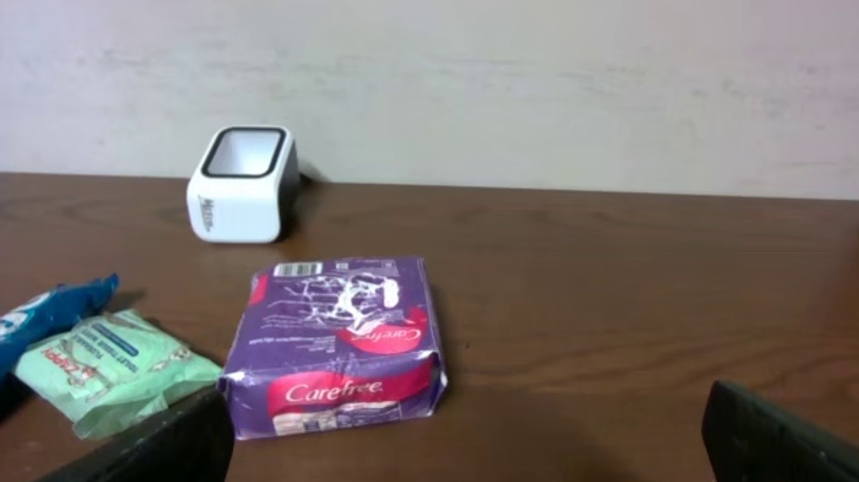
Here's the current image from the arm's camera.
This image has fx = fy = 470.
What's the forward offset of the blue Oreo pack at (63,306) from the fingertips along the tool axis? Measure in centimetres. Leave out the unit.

21.2

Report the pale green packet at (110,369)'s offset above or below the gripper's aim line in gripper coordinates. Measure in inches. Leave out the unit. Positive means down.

4.2

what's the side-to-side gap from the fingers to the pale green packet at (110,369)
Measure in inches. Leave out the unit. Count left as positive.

8.3

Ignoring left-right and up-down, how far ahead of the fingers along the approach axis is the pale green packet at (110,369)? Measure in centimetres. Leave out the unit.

15.5

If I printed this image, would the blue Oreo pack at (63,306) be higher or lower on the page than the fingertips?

higher

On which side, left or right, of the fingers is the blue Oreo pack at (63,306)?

left

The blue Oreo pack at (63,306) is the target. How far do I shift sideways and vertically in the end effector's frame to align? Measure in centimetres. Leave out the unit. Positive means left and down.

(28.2, 9.6)

